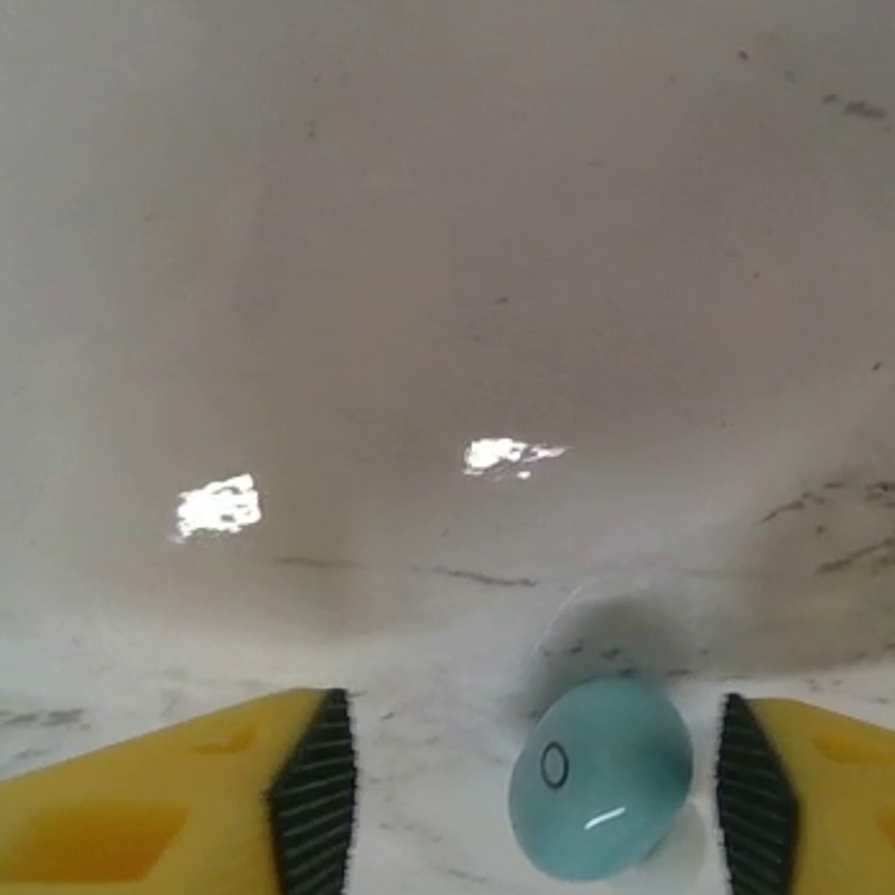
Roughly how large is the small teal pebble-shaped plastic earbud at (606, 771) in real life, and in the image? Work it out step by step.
Actual span ~ 2.0 cm
Edge pixels: (546, 873), (656, 689)
Apparent span = sqrt((656 - 546)**2 + (873 - 689)**2) = 214 px
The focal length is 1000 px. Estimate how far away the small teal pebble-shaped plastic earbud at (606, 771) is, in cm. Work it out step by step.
Depth = focal length * actual span / apparent span = 1000 * 2.0 / 214 = 9.3 cm
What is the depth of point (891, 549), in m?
0.091
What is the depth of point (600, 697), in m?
0.096
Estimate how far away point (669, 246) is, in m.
0.079
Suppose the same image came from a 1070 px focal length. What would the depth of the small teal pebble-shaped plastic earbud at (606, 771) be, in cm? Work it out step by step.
Depth = focal length * actual span / apparent span = 1070 * 2.0 / 214 = 10.0 cm
